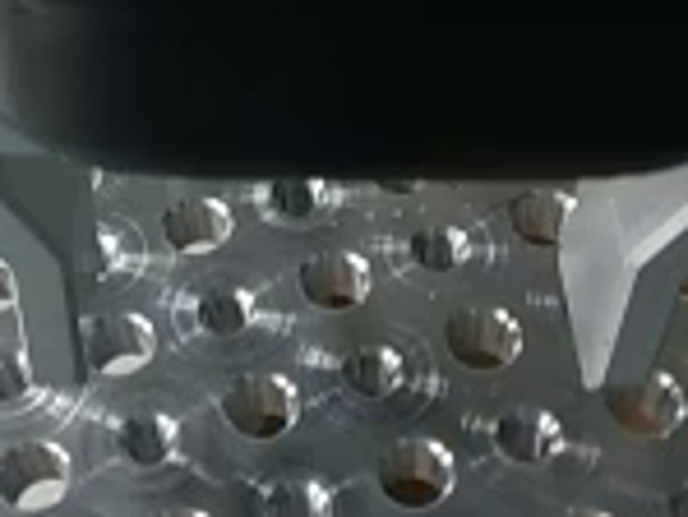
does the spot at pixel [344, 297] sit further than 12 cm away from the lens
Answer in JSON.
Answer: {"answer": true}
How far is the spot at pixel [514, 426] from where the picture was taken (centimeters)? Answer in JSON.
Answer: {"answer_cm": 16.7}
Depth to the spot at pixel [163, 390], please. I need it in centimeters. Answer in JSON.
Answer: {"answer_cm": 16.9}
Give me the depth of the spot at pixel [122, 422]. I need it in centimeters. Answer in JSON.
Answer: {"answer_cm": 16.7}
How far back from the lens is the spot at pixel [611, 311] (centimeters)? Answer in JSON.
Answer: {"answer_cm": 15.9}
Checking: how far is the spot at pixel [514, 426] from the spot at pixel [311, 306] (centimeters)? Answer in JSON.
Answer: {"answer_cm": 2.9}
